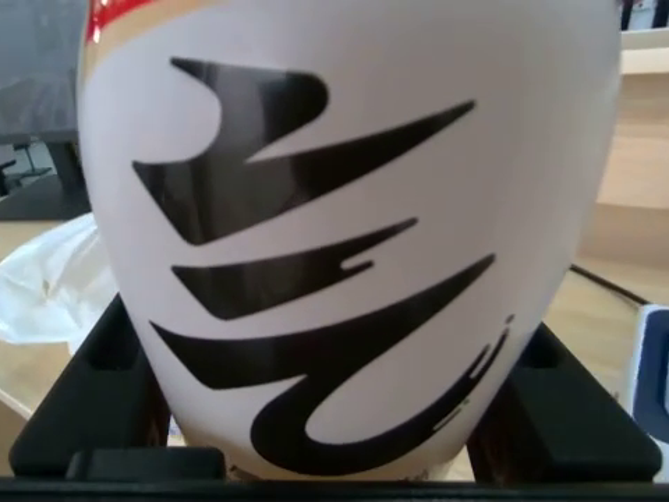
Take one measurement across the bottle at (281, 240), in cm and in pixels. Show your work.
True size ≈ 6.5 cm
Opposite edges: (103, 240), (577, 240)
Size in pixels = 577 - 103 = 474 px
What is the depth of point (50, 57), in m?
0.657
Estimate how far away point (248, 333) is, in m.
0.061
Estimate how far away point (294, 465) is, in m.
0.072
